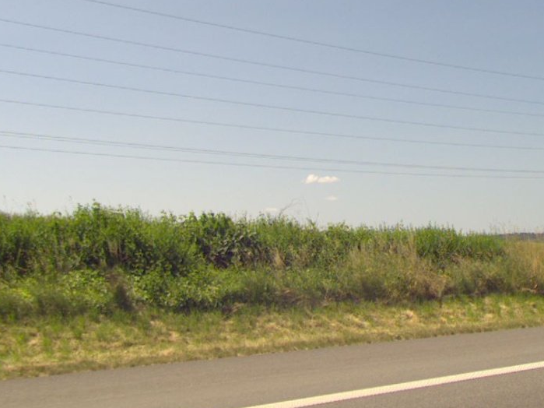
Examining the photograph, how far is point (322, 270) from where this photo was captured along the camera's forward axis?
18.9 m

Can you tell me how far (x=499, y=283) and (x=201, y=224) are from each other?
8.93 m

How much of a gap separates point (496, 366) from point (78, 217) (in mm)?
9409

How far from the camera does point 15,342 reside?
12.3 meters

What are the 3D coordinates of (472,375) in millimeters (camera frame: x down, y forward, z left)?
(2077, 9532, -2529)

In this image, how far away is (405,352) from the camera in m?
11.8

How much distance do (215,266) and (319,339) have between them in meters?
4.70

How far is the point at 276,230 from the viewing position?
19668mm

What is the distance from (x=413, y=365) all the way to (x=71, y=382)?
4539mm

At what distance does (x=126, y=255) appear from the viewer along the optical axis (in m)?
16.3

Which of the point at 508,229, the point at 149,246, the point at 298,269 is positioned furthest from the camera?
the point at 508,229

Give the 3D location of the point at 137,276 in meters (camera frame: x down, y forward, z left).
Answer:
(1.44, 15.84, 2.73)

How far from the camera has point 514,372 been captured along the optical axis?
32.1 ft

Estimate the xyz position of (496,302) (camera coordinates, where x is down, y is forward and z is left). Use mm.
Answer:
(2565, 20688, -6109)

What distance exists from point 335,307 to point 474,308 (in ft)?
14.7

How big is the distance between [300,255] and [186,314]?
10.9 feet

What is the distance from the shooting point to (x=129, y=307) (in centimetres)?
1451

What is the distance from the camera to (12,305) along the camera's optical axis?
522 inches

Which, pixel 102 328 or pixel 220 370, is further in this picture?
pixel 102 328

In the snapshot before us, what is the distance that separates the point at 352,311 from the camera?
17571mm

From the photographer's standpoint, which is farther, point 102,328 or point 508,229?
point 508,229

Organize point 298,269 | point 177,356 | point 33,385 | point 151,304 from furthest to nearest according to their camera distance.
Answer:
1. point 298,269
2. point 151,304
3. point 177,356
4. point 33,385

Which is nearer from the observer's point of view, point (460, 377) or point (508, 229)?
point (460, 377)
